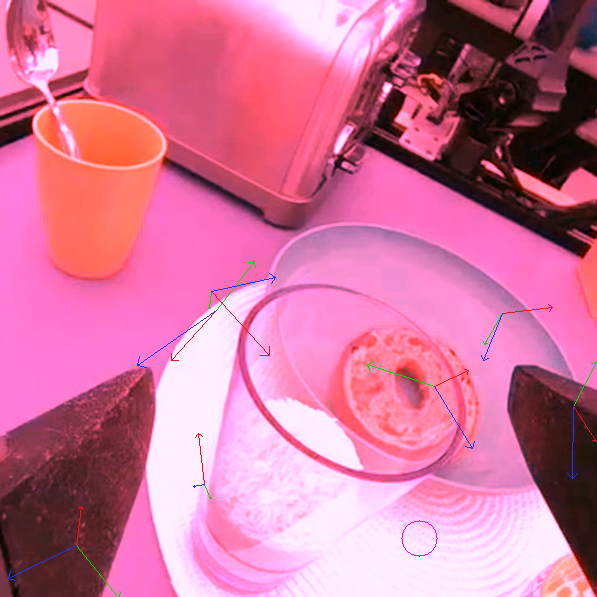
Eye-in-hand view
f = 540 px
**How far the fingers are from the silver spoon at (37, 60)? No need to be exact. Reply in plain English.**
Around 31cm to the silver spoon at (37, 60).

